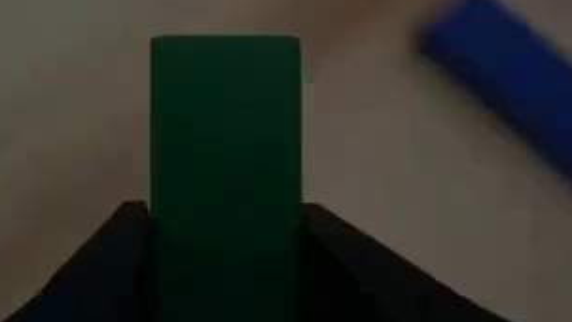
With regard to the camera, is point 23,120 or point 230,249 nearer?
point 230,249

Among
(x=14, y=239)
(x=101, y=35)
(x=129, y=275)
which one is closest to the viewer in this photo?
(x=129, y=275)

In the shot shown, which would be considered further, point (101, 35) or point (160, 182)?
point (101, 35)

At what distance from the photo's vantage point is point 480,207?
0.205 meters

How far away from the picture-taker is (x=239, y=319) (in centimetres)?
8.6

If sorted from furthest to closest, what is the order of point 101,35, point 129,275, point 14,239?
point 101,35 → point 14,239 → point 129,275

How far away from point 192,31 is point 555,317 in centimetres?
14.1

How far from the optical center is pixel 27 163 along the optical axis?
0.589ft

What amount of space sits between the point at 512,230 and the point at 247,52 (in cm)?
14.3

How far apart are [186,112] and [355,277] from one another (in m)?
0.031

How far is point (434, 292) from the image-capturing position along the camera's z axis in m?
0.077

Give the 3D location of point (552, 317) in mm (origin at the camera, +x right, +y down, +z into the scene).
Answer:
(76, 46, 201)

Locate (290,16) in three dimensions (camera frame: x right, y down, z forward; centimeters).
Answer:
(0.1, -4.9, 21.1)

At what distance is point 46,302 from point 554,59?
18.5 cm

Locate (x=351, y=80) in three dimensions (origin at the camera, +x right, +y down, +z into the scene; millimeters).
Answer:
(20, -27, 209)

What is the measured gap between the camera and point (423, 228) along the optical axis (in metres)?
0.200

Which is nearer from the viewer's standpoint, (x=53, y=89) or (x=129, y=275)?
(x=129, y=275)

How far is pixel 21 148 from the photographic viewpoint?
0.592ft

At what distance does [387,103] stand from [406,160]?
0.064ft

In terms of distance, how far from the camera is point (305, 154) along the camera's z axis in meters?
0.199

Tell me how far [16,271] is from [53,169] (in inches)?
1.28

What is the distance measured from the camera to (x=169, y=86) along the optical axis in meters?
0.084

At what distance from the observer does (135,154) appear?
18.7cm
